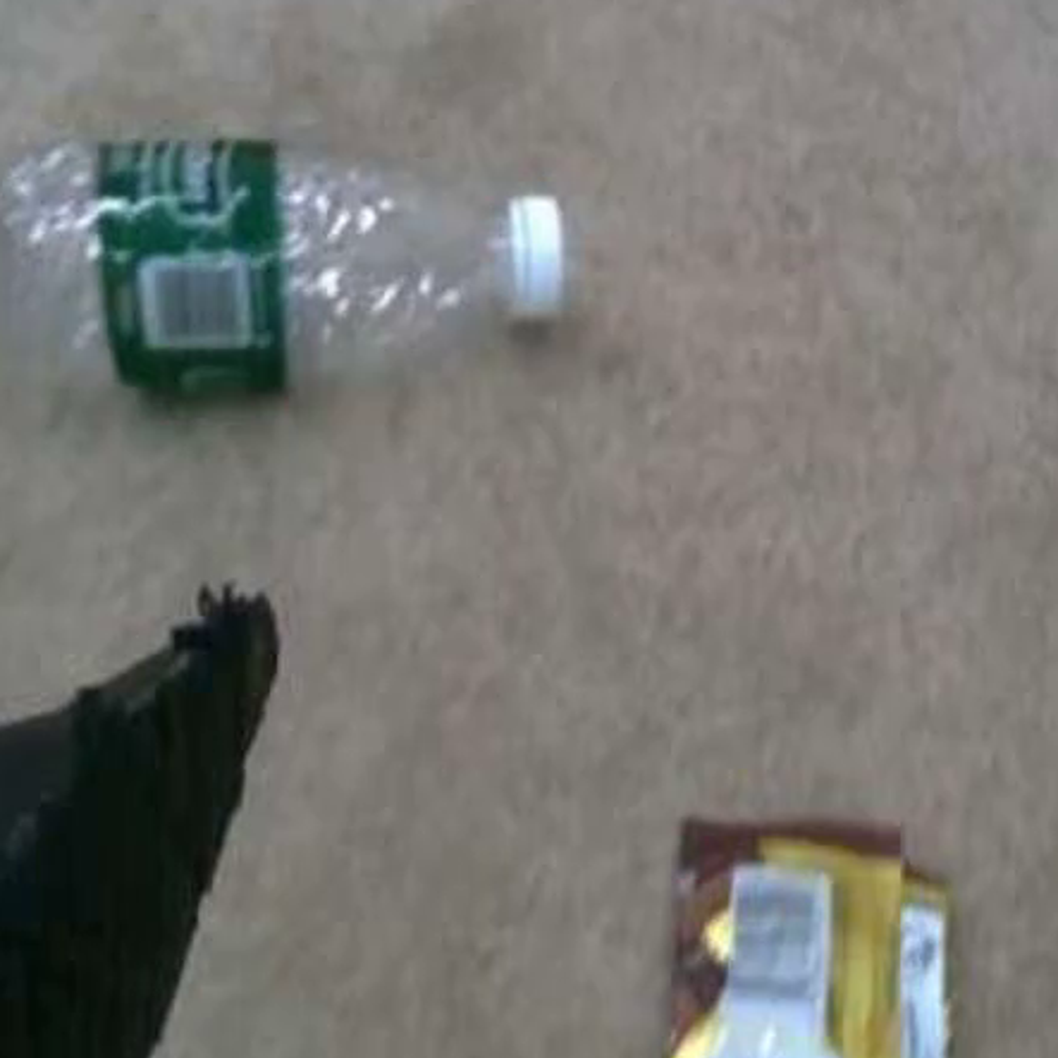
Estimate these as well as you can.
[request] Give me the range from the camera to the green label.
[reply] Approximately 0.360 m
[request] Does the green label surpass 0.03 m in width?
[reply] Yes
